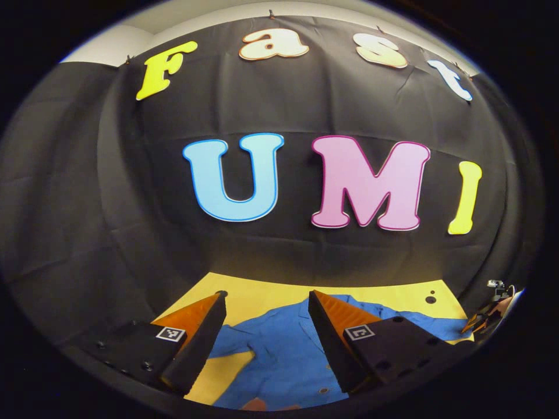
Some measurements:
Compared to point (420, 224), how much farther from the lens is the yellow wooden tabletop seen at (265, 291)?
=> ~15.8 cm
Compared to point (275, 354), how much farther from the lens is point (368, 305)?
=> ~18.5 cm
Compared to point (374, 208), how much farther from the lens is point (183, 208)?
=> ~14.5 cm
Which one is farther, camera-wise: point (224, 180) or point (140, 198)?
=> point (140, 198)
